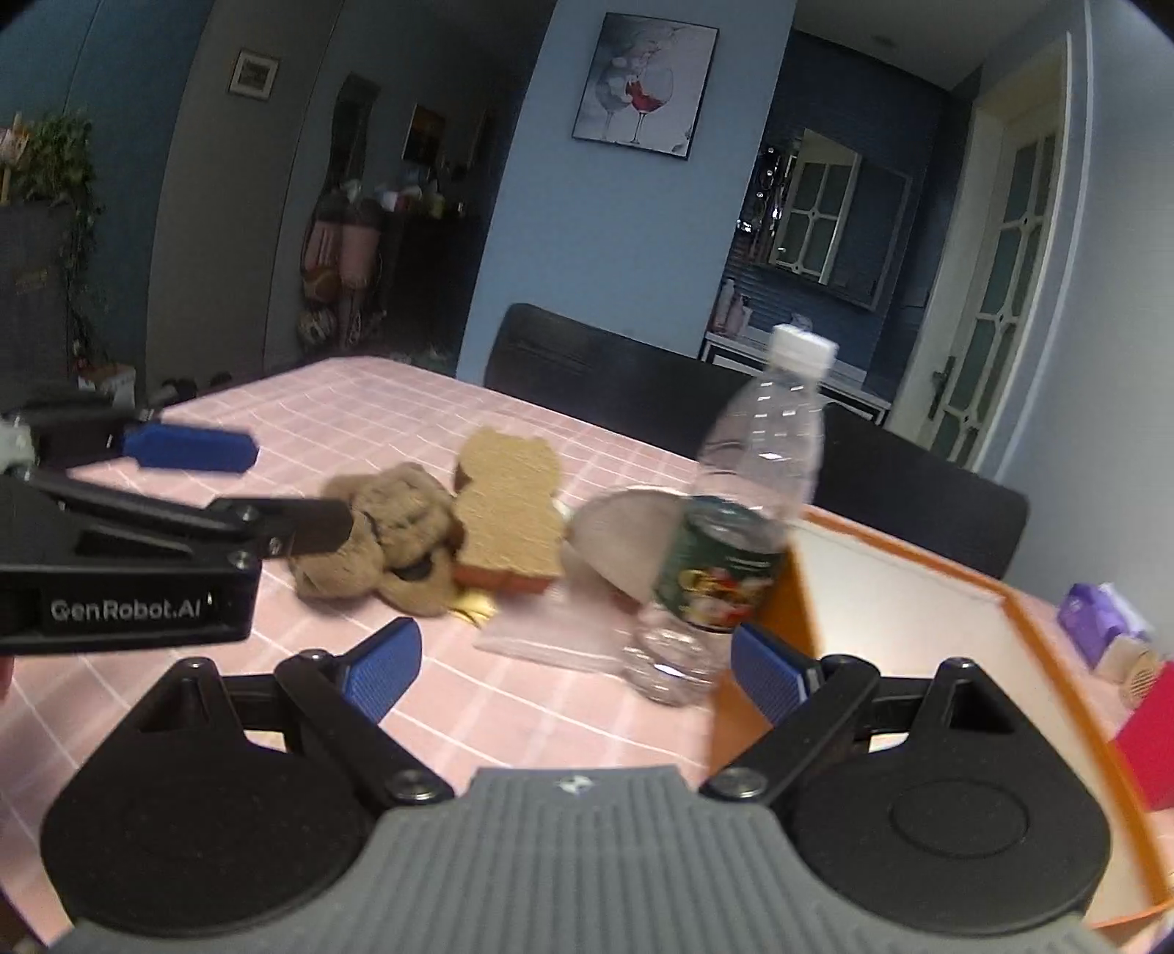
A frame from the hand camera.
How about the tan bear-shaped sponge, does it exceed 0.04 meters across? (Y/N) Y
How far back from the lens is the brown plush toy? Reply in plain English. The depth at the brown plush toy is 0.329 meters.
dist the orange box at (918, 610) to the brown plush toy at (389, 544)? Reply in plain English. The distance of the orange box from the brown plush toy is about 0.375 meters.
